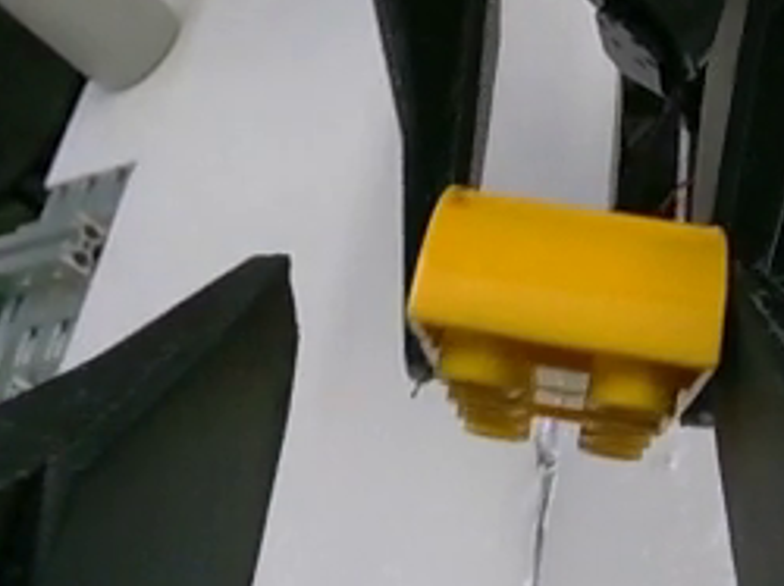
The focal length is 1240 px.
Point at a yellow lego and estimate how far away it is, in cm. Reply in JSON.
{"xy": [575, 314], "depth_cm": 12.3}
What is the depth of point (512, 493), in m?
0.538
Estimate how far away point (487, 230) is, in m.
0.129
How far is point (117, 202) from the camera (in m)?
0.827
